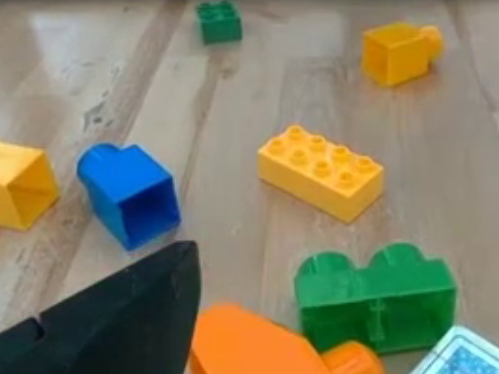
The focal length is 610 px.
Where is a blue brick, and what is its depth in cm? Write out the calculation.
Position in the image: (126, 177)
Endpoints: (108, 145), (155, 238)
Size in the image = √((155 − 108)² + (238 − 145)²) = 104 px
Physical size ≈ 5.4 cm
Distance from the camera = focal length × physical size ÷ size in the image = 610 × 5.4 ÷ 104 = 31.7 cm
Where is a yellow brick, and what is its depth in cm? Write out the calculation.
Position in the image: (308, 166)
Endpoints: (266, 143), (373, 198)
Size in the image = √((373 − 266)² + (198 − 143)²) = 120 px
Physical size ≈ 6.6 cm
Distance from the camera = focal length × physical size ÷ size in the image = 610 × 6.6 ÷ 120 = 33.5 cm
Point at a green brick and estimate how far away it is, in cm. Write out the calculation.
Position in the image: (383, 305)
Endpoints: (301, 310), (455, 290)
Size in the image = √((455 − 301)² + (310 − 290)²) = 155 px
Physical size ≈ 6.1 cm
Distance from the camera = focal length × physical size ÷ size in the image = 610 × 6.1 ÷ 155 = 24.0 cm
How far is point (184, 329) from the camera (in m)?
0.10
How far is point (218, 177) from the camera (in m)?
0.35
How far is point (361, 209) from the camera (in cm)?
32.2
